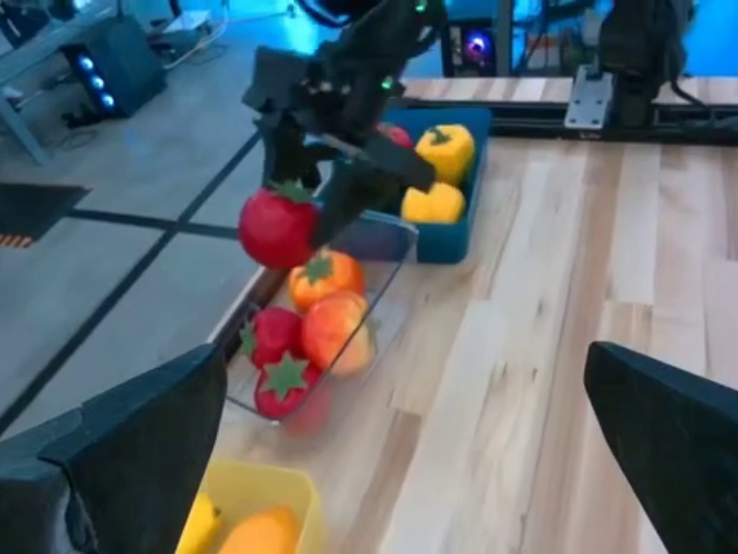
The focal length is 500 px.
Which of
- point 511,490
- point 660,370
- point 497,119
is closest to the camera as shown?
point 660,370

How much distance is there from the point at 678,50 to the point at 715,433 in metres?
0.686

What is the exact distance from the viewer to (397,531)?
1.264ft

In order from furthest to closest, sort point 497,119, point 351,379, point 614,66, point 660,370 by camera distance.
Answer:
point 497,119 → point 614,66 → point 351,379 → point 660,370

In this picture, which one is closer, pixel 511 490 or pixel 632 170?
pixel 511 490

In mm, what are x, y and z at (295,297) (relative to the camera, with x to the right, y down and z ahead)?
(-76, 22, 519)

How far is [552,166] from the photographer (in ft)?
2.213

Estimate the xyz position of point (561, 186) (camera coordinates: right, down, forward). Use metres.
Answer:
(0.247, -0.115, 0.643)

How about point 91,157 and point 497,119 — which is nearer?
point 497,119

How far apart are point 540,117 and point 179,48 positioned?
12.706ft

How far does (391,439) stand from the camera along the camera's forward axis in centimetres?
44.2

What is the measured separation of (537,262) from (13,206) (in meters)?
3.017

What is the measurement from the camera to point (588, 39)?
2101mm

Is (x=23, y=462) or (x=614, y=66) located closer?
(x=23, y=462)

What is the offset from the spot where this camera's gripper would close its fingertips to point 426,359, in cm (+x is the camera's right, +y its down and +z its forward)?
(4.9, 6.2, 38.6)

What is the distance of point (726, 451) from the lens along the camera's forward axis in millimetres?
71

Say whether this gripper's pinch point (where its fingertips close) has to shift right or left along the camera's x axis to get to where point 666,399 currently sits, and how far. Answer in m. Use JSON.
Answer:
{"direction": "right", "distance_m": 0.041}

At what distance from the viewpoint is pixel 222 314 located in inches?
22.59

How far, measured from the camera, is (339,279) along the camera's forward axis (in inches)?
20.09

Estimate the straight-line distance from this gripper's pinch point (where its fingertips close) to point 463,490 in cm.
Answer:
33.4

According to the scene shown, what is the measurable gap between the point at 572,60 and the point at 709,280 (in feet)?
5.906

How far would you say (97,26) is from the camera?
3060 mm

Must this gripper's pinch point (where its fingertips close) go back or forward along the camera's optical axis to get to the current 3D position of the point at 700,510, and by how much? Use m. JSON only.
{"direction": "back", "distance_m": 0.033}

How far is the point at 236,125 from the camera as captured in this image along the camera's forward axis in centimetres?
286.6

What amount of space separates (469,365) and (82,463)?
0.445 m

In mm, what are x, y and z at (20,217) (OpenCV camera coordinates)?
(-1835, -311, 2569)

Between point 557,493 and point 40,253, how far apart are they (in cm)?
257.8
